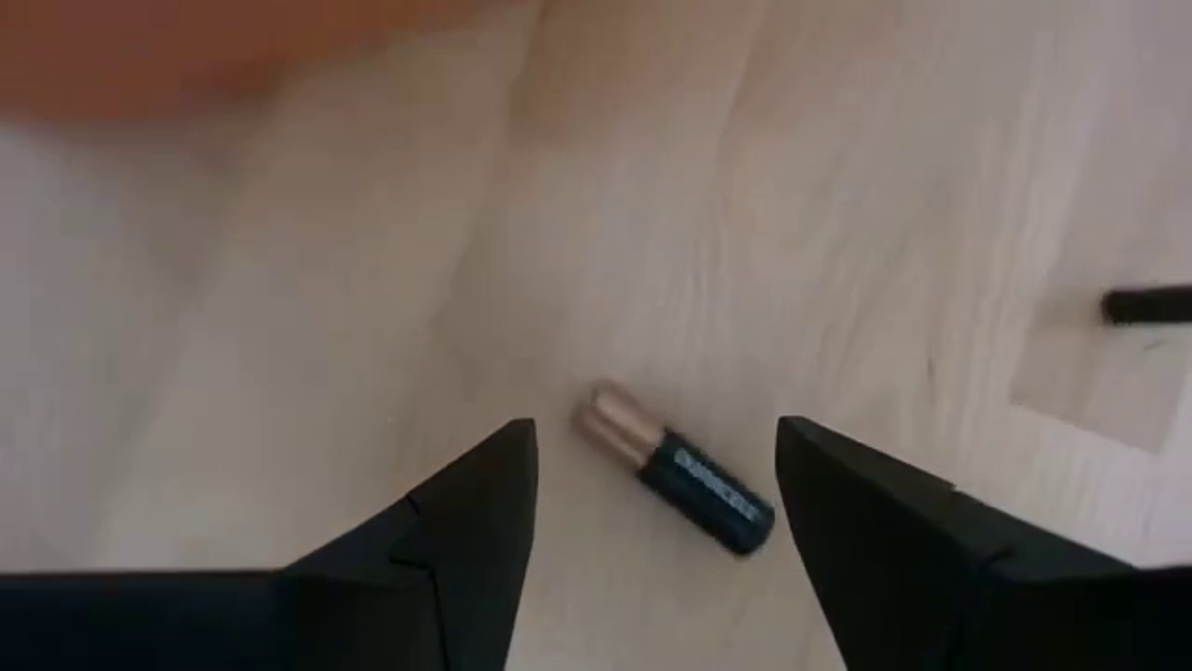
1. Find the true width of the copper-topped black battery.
1.3 centimetres
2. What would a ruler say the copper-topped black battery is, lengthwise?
4.9 centimetres
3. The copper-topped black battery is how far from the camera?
12.8 centimetres
